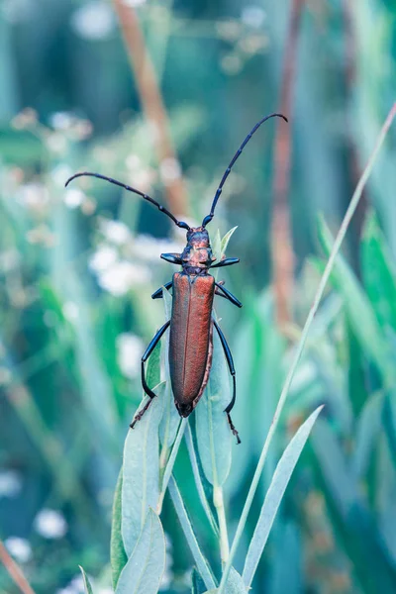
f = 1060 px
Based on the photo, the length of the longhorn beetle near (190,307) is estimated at 0.05 m.
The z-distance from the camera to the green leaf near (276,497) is 0.14 m.
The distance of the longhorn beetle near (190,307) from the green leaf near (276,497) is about 0.04 m.
